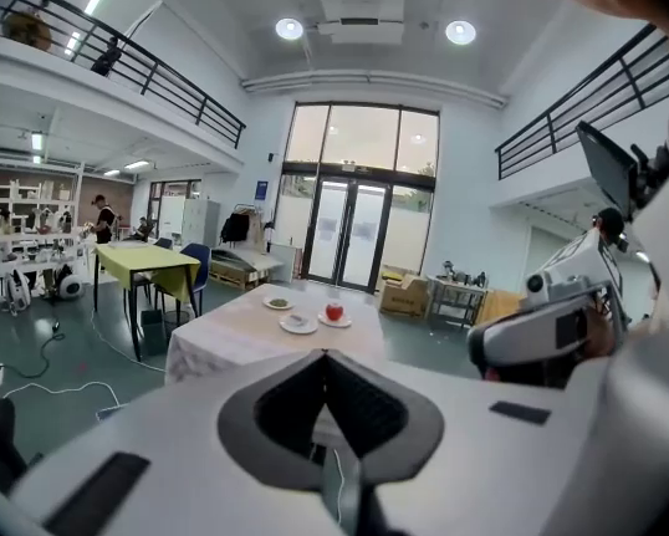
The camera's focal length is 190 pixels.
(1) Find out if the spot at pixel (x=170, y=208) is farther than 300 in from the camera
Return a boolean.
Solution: False
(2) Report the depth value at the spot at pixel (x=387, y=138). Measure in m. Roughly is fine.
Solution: About 3.54 m.
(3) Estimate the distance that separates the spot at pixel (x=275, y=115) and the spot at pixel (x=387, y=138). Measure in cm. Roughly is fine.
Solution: About 278 cm.
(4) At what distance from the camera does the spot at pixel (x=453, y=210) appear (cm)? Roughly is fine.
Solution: About 328 cm.
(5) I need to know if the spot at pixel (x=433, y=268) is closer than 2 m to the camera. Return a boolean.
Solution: False
